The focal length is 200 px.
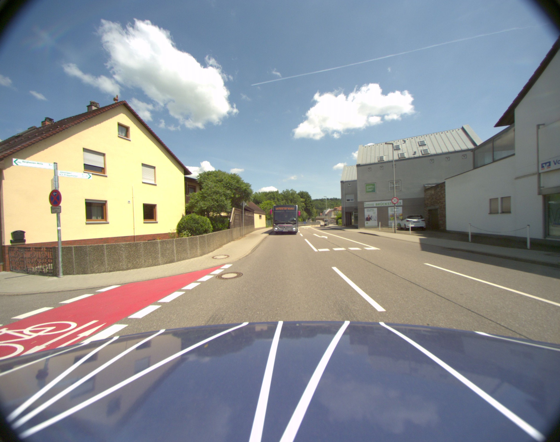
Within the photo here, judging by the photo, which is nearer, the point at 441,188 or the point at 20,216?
the point at 20,216

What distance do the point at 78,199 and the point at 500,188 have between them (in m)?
23.0

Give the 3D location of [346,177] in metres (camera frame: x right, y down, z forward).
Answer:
(12.54, -8.75, 37.91)

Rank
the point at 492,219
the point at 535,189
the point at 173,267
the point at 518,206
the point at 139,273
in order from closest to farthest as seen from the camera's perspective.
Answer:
the point at 139,273, the point at 173,267, the point at 535,189, the point at 518,206, the point at 492,219

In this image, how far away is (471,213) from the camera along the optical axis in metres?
13.6

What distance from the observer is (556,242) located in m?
8.35

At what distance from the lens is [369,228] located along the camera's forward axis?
2562 centimetres

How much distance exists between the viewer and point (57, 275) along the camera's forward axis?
6.81 m

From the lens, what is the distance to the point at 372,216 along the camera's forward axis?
25.4m

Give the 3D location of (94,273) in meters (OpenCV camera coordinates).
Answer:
(-6.30, 1.71, 6.65)

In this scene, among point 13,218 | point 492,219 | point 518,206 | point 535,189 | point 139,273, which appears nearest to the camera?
point 139,273

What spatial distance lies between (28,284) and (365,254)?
12.4 m

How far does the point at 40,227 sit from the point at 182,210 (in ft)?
25.7

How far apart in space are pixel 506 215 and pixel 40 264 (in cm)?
2175

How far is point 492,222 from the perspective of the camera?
468 inches

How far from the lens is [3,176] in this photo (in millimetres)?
7951

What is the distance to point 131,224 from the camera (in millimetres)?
12463

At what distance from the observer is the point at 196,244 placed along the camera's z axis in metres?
8.55

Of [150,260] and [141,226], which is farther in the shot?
[141,226]

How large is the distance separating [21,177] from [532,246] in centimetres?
2323

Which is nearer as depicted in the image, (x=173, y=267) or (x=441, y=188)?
(x=173, y=267)

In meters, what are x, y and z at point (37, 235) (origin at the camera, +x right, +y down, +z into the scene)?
(-10.87, 0.57, 8.77)

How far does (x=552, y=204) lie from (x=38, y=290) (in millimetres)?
19665
